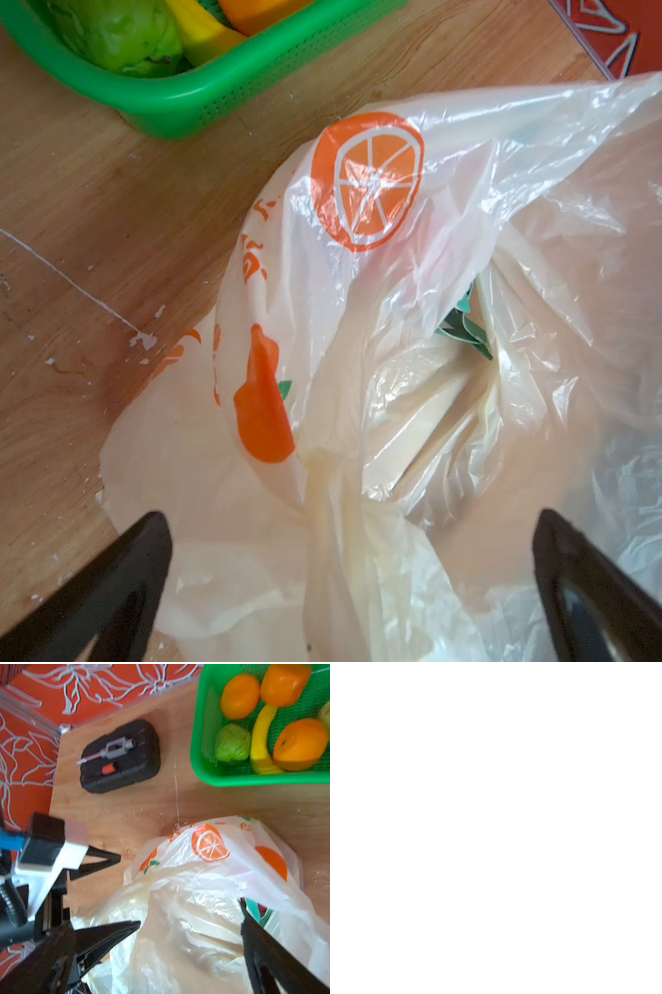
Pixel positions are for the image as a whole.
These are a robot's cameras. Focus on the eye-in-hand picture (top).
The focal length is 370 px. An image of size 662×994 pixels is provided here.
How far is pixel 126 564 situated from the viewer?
8.1 cm

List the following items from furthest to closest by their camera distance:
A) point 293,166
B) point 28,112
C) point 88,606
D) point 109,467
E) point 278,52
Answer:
point 28,112 > point 109,467 > point 278,52 > point 293,166 > point 88,606

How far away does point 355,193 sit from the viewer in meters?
0.15

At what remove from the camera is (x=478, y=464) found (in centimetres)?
28.8

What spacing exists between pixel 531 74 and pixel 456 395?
0.34 m

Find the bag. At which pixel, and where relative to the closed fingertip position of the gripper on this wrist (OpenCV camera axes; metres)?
[498, 344], offset (0.119, -0.039, 0.170)

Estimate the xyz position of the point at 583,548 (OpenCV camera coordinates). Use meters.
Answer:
(0.053, 0.043, 0.077)

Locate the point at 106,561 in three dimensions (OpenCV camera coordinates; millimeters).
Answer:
(-45, 43, 78)

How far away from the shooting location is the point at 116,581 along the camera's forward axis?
7.8cm

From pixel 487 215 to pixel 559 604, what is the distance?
13.6 centimetres

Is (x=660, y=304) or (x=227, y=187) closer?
(x=660, y=304)

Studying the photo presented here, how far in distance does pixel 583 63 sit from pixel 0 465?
2.111ft

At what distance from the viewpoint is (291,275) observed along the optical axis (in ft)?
0.46

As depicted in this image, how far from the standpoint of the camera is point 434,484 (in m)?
0.29

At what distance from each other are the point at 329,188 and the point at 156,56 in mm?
195

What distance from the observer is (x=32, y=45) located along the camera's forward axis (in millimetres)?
182

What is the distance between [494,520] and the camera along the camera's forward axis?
0.844ft

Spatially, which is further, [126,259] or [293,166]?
[126,259]
